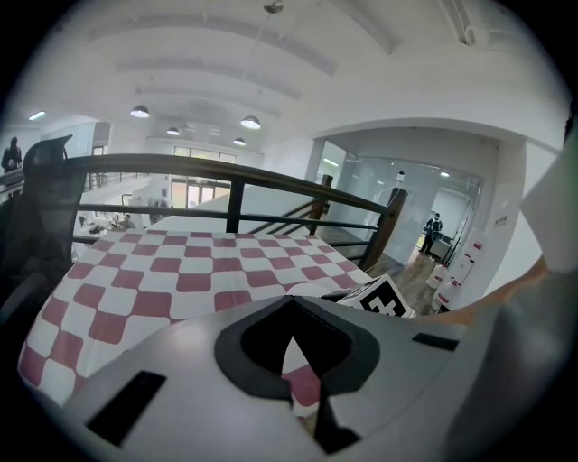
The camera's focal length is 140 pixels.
Which is closer: pixel [405, 187], pixel [191, 143]?
[A] pixel [405, 187]
[B] pixel [191, 143]
Answer: A
Which is closer: pixel [238, 115], pixel [227, 133]?
[A] pixel [227, 133]
[B] pixel [238, 115]
Answer: B
Which is closer: pixel [258, 281], pixel [350, 157]?
[A] pixel [350, 157]
[B] pixel [258, 281]
Answer: B
